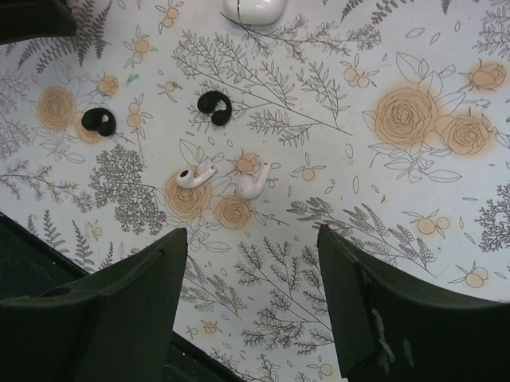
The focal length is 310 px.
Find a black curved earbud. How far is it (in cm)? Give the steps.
Location: (208, 103)
Opposite edges: (203, 94), (229, 119)
Apparent size = √((229 − 203)² + (119 − 94)²) = 36 px
True size ≈ 2.7 cm
Depth = focal length × true size / apparent size = 310 × 2.7 / 36 = 23.2 cm
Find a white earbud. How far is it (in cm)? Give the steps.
Location: (249, 189)
Opposite edges: (243, 176), (265, 184)
Apparent size = √((265 − 243)² + (184 − 176)²) = 23 px
True size ≈ 1.8 cm
Depth = focal length × true size / apparent size = 310 × 1.8 / 23 = 24.3 cm
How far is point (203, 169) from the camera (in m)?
0.25
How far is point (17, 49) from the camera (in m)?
0.28
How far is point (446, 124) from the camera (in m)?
0.21
